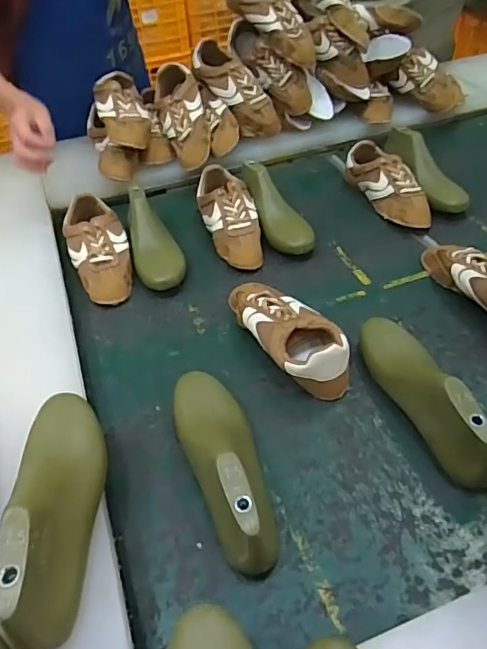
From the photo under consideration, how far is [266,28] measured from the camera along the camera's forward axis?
100.8cm

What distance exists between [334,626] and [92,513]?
24.8cm

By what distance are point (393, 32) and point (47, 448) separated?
1110mm

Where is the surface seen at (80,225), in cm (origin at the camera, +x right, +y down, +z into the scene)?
(-27.7, -16.9, 85.8)

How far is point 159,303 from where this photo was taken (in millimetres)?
792

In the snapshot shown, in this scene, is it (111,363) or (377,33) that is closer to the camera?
(111,363)

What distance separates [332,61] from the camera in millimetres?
1070

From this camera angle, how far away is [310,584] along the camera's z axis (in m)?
0.49

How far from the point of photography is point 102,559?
0.47m

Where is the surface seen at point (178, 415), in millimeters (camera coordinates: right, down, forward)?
(-77, 109, 601)

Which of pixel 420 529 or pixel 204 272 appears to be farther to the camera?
pixel 204 272

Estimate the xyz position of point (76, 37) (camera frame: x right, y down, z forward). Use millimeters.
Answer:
(-338, -582, 1024)

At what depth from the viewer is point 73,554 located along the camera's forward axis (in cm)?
44.4

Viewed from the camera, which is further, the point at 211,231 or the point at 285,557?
the point at 211,231

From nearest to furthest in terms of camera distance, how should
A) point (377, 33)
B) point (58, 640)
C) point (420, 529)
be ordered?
point (58, 640), point (420, 529), point (377, 33)

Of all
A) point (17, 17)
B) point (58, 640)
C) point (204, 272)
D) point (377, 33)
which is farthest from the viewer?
point (377, 33)

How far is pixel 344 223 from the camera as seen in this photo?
914 millimetres

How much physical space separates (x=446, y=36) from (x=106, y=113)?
0.89 meters

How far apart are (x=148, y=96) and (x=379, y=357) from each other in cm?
79.6

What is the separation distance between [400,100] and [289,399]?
850mm

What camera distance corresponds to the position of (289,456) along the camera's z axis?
59.2 centimetres

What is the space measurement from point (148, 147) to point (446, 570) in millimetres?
874

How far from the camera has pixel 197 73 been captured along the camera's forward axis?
1038 millimetres
